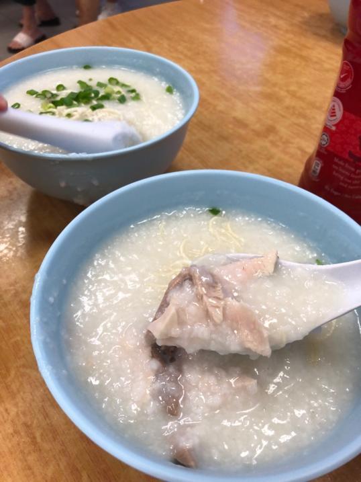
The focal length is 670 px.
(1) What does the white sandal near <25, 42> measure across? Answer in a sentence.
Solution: The real-world width of the white sandal near <25, 42> is close to 0.08m.
